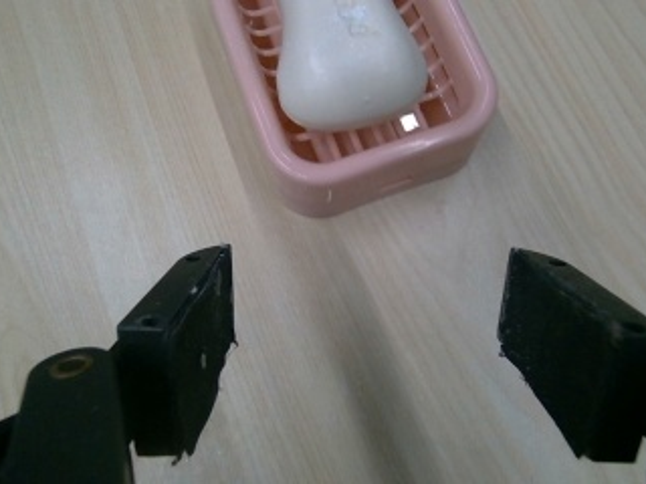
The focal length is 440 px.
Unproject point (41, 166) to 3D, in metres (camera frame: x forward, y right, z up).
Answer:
(0.181, -0.117, 0.031)

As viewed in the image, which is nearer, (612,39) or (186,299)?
(186,299)

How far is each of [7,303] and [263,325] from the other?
10.0cm

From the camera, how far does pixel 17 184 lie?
0.18 m

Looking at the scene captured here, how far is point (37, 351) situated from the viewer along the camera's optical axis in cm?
16.5

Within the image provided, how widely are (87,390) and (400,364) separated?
0.12m

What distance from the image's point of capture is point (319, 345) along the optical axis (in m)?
0.17

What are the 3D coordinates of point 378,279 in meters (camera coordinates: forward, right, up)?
(0.170, 0.021, -0.014)

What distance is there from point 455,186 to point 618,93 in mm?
85

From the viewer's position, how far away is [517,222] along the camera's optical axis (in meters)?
0.17

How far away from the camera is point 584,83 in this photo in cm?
18.8

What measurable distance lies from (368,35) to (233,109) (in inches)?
2.80

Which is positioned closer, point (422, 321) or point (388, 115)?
point (388, 115)

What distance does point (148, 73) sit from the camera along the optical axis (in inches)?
7.46

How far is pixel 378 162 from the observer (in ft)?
0.48

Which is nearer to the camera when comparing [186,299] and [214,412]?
[186,299]

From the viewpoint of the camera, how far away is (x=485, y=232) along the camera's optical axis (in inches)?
6.83
